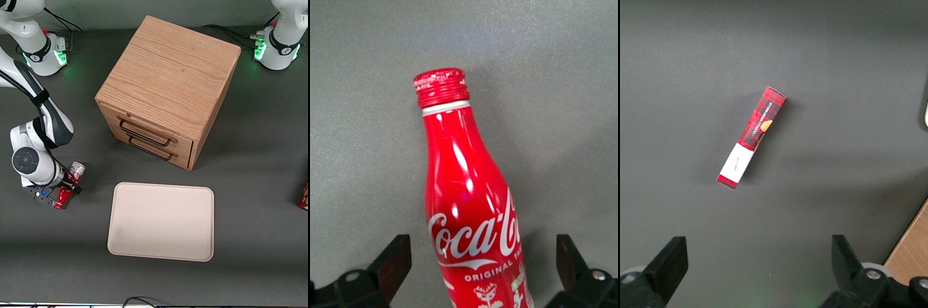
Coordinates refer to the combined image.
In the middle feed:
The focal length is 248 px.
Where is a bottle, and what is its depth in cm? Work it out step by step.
Location: (474, 231)
Edges: (424, 200), (507, 184)
Size in pixels = sqrt((507 - 424)^2 + (200 - 184)^2) = 85 px
Real size ≈ 4.5 cm
Distance from the camera = focal length * real size / size in pixels = 248 * 4.5 / 85 = 13.1 cm
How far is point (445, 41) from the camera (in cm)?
15.7
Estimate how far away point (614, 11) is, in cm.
16.1
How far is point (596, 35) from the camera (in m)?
0.16
